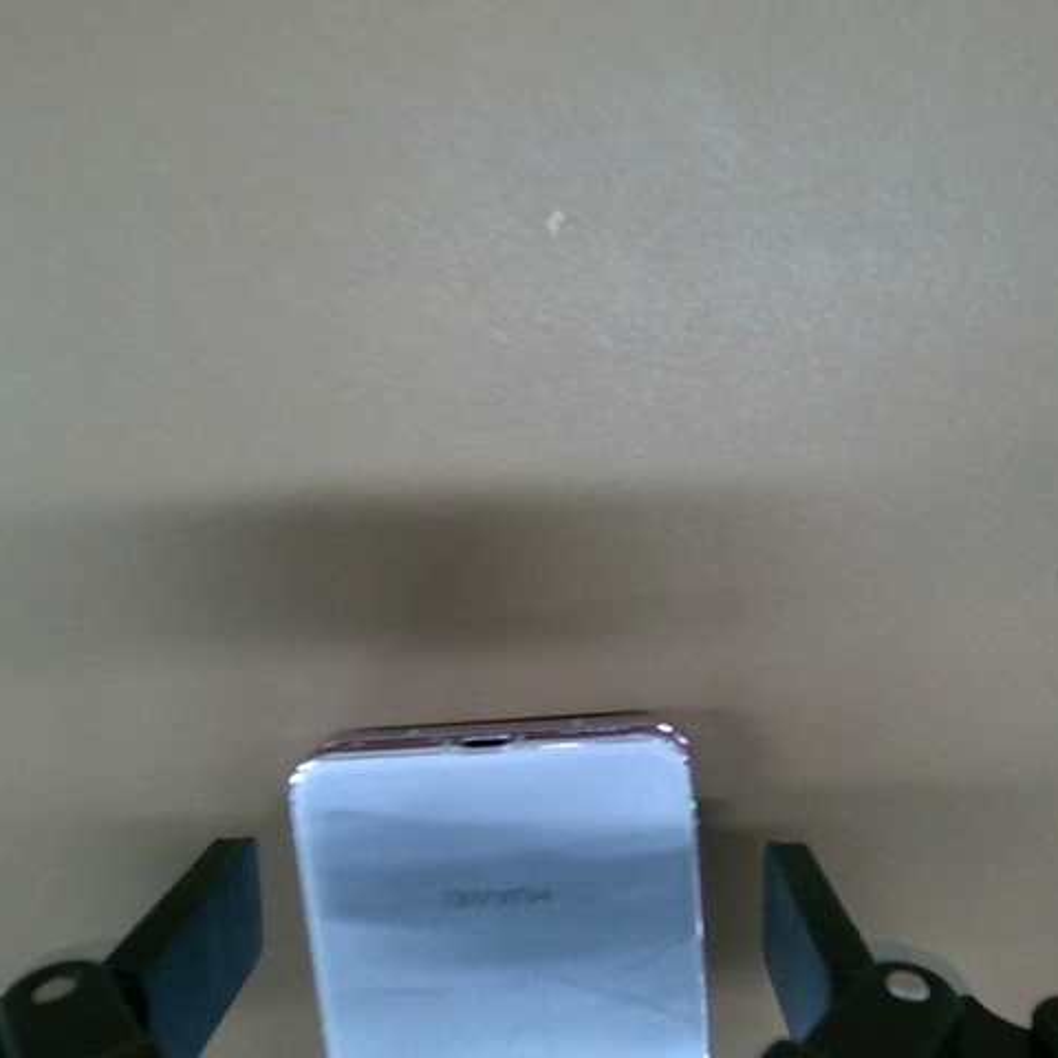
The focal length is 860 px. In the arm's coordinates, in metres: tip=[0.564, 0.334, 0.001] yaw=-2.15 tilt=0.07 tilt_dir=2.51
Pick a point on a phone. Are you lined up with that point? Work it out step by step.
Phone: at (503, 891)
Going straight down, the gripper lands at: (513, 861)
Offset right in the image ~ -0.001 m
Offset up in the image ~ -0.002 m
Image right, in the arm's axes = (cos(yaw), sin(yaw)) = (cos(-2.15), sin(-2.15)) = (-0.547, -0.837)
Image up, in the arm's axes = (-sin(yaw), cos(yaw)) = (0.837, -0.547)
Move = offset right * image right + offset up * image up = -0.001 * (-0.547, -0.837) + (-0.002) * (0.837, -0.547) = (-0.001, 0.002) m
Target = tip + move = (0.564, 0.334) + (-0.001, 0.002) = (0.563, 0.336) m
Distance to move = sqrt((-0.001)**2 + 0.002**2) = 0.002 m
Lined up (within 0.02 m)? 0.002 < 0.02, so yes
